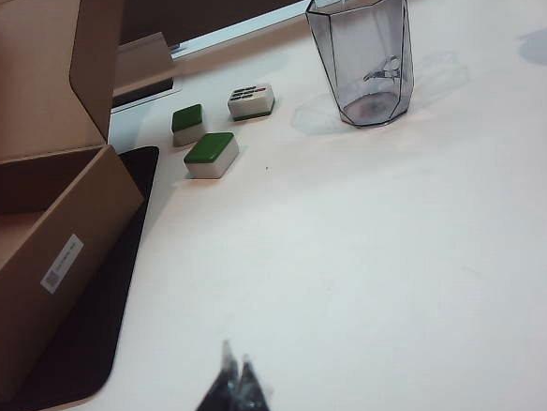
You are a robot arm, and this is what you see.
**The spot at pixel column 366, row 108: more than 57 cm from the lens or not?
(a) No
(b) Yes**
a

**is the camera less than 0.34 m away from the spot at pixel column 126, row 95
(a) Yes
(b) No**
b

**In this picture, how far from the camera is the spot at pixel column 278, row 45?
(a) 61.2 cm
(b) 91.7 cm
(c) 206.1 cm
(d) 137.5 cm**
a

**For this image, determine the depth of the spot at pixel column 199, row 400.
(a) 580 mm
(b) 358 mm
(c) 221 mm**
c

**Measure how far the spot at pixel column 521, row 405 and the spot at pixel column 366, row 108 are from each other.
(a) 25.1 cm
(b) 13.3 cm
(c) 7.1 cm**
a

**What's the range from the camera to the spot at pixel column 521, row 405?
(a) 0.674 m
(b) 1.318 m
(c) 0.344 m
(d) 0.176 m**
d

